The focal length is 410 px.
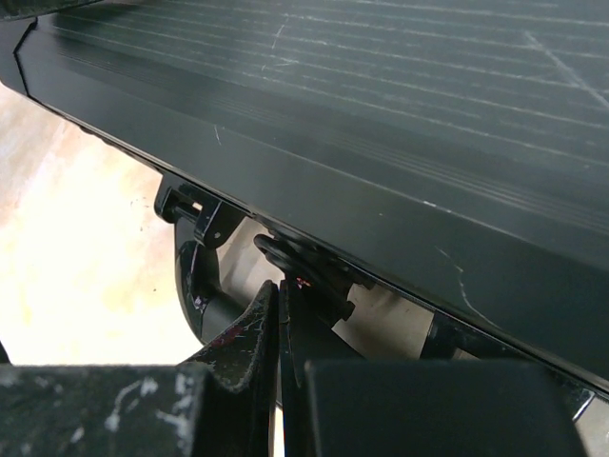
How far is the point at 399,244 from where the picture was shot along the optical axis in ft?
0.221

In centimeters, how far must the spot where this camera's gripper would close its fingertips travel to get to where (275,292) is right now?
2.1

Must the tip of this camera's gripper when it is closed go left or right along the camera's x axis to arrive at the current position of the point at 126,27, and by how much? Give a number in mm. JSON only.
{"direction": "left", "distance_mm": 43}

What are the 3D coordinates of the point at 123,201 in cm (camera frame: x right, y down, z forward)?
(-11.1, -1.7, 24.8)

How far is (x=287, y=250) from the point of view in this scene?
0.129 metres

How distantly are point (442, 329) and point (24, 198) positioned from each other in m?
0.318

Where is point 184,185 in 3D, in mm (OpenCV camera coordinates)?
(-47, -17, 160)

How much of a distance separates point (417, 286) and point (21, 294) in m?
0.290

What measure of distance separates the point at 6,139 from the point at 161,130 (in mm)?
328

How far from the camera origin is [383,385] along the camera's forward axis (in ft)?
0.107

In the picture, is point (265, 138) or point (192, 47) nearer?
point (265, 138)

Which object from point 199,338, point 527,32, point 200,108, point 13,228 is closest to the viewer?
point 527,32

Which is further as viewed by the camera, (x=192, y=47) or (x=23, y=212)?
(x=23, y=212)

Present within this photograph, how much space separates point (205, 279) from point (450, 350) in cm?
10.5

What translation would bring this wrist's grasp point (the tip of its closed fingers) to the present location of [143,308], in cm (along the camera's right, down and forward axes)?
(-7.8, 2.1, 6.6)

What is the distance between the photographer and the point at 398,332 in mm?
155

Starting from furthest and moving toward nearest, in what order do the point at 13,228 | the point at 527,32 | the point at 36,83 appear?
the point at 13,228 > the point at 36,83 > the point at 527,32

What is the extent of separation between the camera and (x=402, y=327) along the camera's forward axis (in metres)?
0.154

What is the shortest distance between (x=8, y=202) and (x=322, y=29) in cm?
32.5

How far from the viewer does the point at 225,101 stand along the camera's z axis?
0.089 m

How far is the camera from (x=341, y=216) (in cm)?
7.3

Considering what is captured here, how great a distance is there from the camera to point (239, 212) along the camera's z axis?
0.526 ft

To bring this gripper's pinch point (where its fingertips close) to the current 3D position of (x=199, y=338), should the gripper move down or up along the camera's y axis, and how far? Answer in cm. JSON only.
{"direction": "down", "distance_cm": 2.6}

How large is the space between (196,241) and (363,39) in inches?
4.31

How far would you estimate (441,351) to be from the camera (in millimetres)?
103

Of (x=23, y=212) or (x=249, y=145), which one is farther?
(x=23, y=212)

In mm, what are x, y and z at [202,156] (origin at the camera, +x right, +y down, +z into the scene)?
(-24, -16, 94)
